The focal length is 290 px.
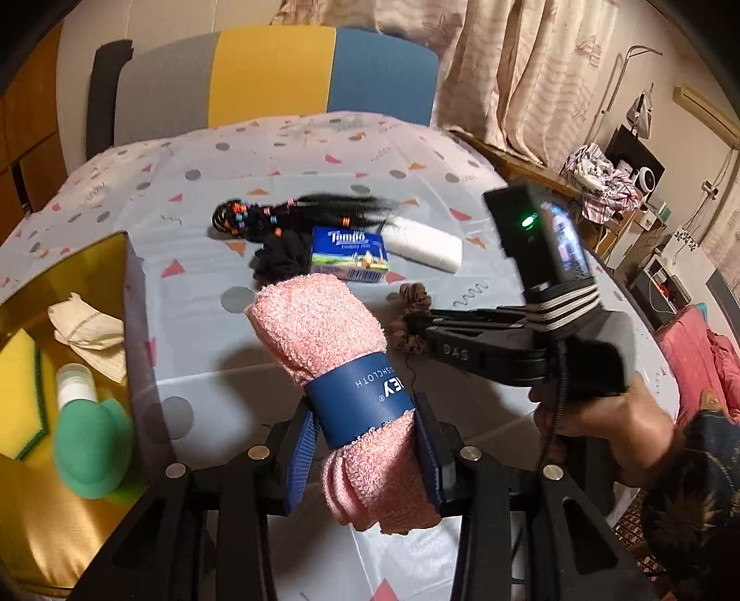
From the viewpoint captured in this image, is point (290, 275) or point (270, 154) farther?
point (270, 154)

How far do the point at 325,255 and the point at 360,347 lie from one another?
16.2 cm

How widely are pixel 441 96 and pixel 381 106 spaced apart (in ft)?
1.275

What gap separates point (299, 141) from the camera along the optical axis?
543 mm

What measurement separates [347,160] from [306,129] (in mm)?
267

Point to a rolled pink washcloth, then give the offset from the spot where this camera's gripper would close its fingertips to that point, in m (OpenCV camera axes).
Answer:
(324, 333), offset (-0.015, -0.031, -0.018)

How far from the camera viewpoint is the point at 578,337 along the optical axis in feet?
0.341

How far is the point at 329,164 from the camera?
1.497ft

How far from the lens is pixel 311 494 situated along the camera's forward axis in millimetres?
147

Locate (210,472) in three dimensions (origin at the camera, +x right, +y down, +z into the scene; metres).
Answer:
(-0.047, 0.046, 0.070)

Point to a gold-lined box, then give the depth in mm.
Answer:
[139, 324], 165 mm

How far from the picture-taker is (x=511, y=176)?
0.810 meters

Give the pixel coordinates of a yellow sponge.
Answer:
(23, 379)

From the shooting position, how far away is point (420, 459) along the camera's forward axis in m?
0.090

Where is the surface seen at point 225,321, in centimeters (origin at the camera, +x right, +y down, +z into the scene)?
(-11.3, -0.1, 21.4)

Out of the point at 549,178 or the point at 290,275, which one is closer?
the point at 290,275

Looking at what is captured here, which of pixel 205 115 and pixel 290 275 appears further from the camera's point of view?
pixel 205 115

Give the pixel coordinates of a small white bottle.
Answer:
(74, 384)

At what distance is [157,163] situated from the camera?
38.4cm

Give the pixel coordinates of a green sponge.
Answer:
(93, 449)

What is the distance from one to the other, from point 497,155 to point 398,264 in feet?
2.698

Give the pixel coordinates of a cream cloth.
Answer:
[88,328]

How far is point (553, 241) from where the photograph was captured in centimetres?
10.8
